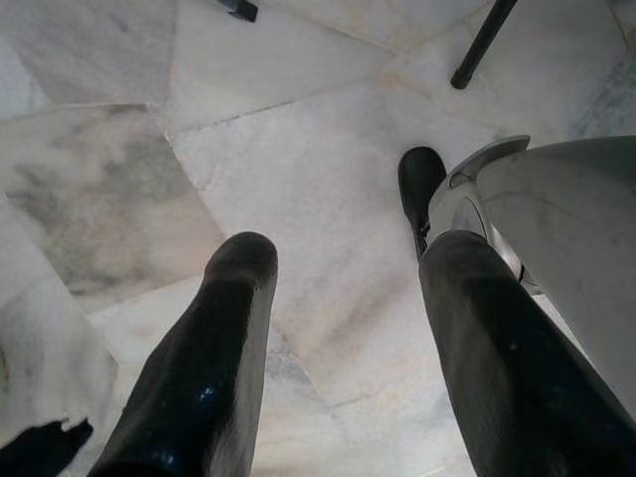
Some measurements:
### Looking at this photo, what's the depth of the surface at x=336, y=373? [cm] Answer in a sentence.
Relative to the camera, the surface at x=336, y=373 sits at a depth of 66.6 cm.

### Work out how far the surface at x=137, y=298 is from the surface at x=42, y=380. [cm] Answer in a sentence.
The segment joining the surface at x=137, y=298 and the surface at x=42, y=380 has a length of 28.2 cm.

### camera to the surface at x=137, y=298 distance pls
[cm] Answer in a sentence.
Seen from the camera, the surface at x=137, y=298 lies at a depth of 68.2 cm.

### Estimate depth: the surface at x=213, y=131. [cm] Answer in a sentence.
The camera is separated from the surface at x=213, y=131 by 60.6 cm.

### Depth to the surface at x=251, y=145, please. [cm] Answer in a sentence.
The range from the camera to the surface at x=251, y=145 is 60.4 cm.

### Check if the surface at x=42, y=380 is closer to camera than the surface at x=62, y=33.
No.

